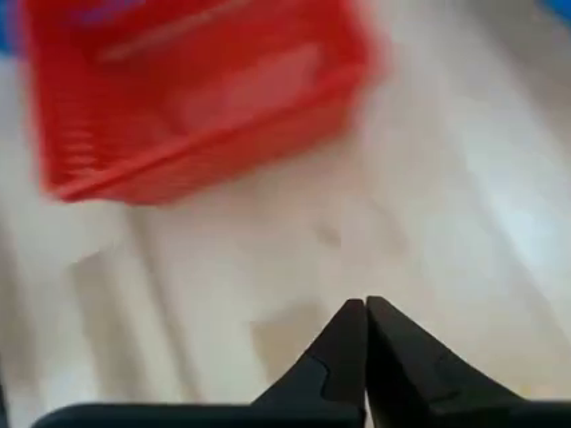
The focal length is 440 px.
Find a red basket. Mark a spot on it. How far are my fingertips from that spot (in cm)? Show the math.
Where the fingertips would meet: at (362, 317), depth ≈ 10.9 cm
Red basket: at (190, 87), depth ≈ 25.3 cm
Forward = object depth - fingertip depth = 25.3 - 10.9 = 14.4 cm
Right of the fingertips ≈ -8.5 cm
Down from the fingertips ≈ -10.8 cm
Distance = √(forward² + right² + down²) = √(14.4² + (-8.5)² + (-10.8)²) = 19.9 cm
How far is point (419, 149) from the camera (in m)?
0.228
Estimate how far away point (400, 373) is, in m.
0.071
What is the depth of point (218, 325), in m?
0.228
